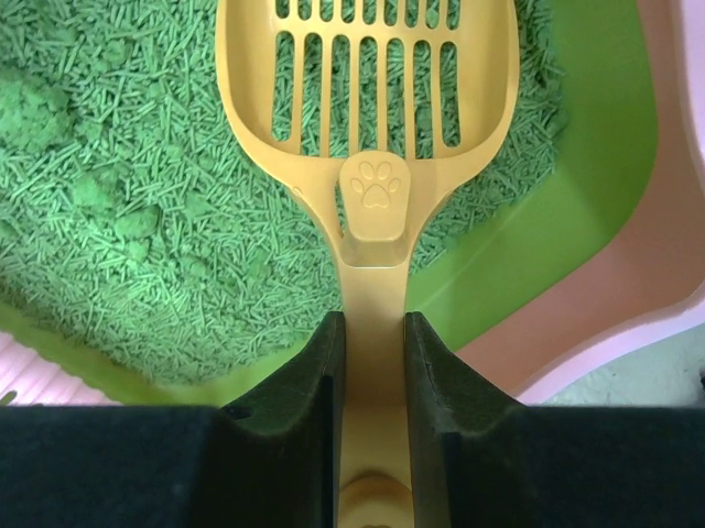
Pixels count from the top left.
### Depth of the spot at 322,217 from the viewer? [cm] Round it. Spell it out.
Fourteen centimetres

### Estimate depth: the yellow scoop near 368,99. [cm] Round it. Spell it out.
Nineteen centimetres

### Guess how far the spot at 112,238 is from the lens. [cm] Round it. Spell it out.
Twenty-five centimetres

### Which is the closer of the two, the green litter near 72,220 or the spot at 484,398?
The spot at 484,398

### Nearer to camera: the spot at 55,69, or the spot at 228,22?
The spot at 228,22

